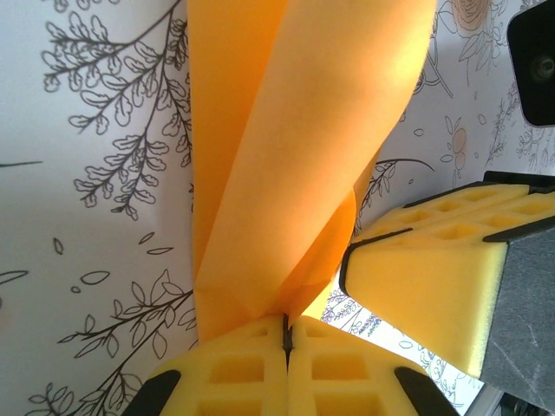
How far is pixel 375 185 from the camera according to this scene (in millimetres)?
123

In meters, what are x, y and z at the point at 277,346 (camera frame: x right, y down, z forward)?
(-0.001, 0.029, 0.071)

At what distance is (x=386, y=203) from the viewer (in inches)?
5.07

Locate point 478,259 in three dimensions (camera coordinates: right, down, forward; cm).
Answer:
(4.6, 1.2, 7.8)

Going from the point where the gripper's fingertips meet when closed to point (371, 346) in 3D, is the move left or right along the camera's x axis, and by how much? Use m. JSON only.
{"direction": "right", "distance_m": 0.017}

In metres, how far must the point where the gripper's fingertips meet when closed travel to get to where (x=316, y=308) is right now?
0.02

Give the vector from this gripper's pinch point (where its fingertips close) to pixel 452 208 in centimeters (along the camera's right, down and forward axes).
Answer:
(5.7, -3.4, 2.1)

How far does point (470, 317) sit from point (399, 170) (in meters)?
0.07

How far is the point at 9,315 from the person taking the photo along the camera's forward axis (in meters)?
0.06

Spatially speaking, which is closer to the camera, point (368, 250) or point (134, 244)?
point (134, 244)

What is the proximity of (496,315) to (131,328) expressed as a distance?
0.279 ft

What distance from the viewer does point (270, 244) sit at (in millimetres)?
74

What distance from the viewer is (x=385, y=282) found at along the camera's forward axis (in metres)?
0.09

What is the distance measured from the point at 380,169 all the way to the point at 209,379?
3.57 inches

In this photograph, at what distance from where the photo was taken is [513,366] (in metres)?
0.08

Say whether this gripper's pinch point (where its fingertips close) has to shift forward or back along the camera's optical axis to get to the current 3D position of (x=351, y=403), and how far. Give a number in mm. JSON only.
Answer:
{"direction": "back", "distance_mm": 37}

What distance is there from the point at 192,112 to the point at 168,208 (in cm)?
2.2

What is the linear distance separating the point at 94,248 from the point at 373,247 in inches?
2.76

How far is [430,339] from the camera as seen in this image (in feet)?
0.28

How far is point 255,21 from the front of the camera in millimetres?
73

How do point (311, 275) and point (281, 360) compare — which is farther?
point (311, 275)

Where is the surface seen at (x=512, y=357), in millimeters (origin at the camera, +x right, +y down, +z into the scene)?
(56, 36, 81)

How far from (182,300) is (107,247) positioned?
0.90 inches

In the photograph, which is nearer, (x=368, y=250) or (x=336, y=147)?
(x=336, y=147)

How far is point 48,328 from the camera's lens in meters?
0.07
